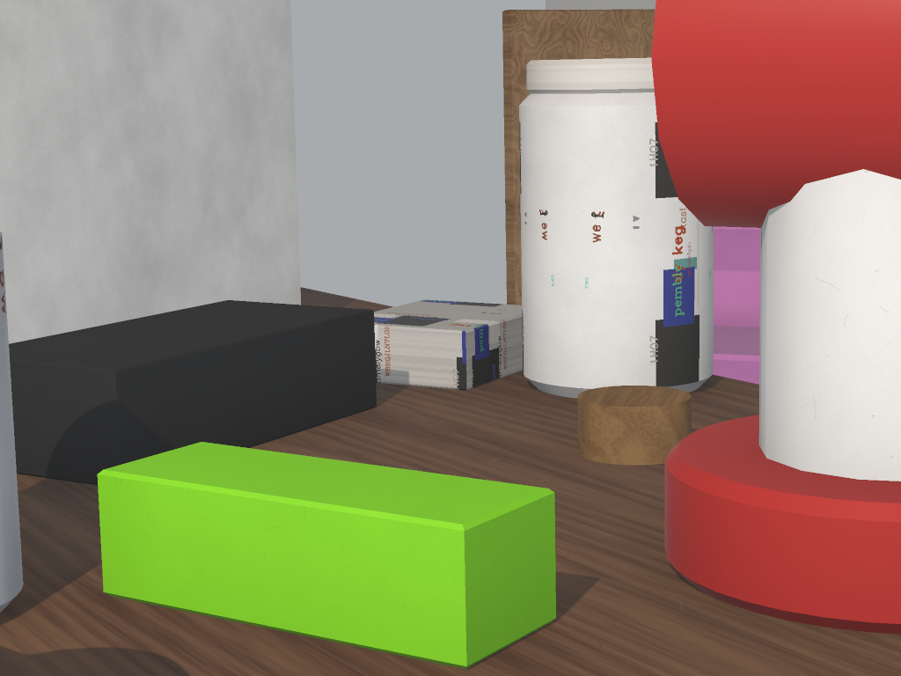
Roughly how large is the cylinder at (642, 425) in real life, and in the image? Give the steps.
Physical span ≈ 4.2 cm
Edges: (578, 425), (691, 425)
Span in pixels = 691 - 578 = 113 px
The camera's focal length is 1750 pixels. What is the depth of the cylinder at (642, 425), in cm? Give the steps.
Depth = focal length × physical span / span in pixels = 1750 × 4.2 / 113 = 65.0 cm
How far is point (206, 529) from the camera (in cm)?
47.6
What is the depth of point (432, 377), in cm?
81.3
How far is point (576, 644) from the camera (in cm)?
45.3
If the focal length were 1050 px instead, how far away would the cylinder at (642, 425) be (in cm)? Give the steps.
Depth = focal length × physical span / span in pixels = 1050 × 4.2 / 113 = 39.0 cm
